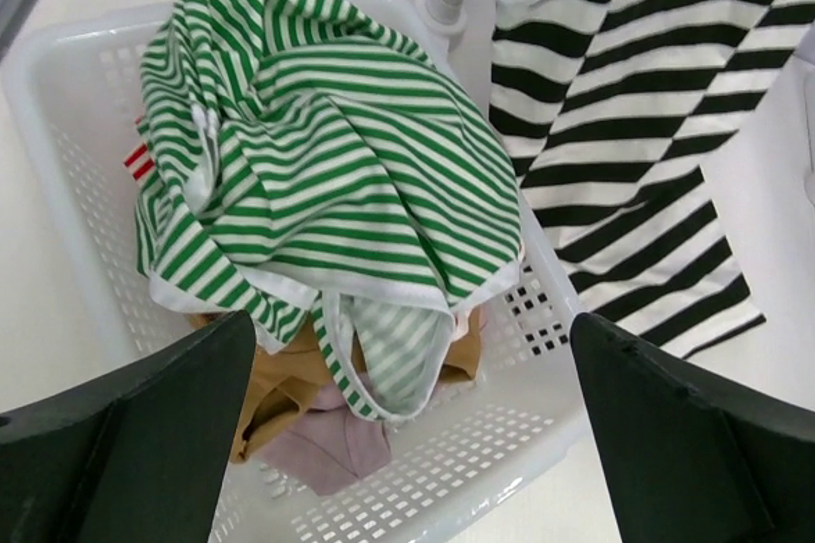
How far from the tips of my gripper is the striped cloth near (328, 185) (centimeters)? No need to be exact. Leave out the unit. 14
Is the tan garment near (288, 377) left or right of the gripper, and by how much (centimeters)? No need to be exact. left: 8
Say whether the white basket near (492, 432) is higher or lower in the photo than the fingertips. lower
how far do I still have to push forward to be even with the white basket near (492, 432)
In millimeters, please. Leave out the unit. 60
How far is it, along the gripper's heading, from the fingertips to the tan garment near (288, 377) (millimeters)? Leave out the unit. 70
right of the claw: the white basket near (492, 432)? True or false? true
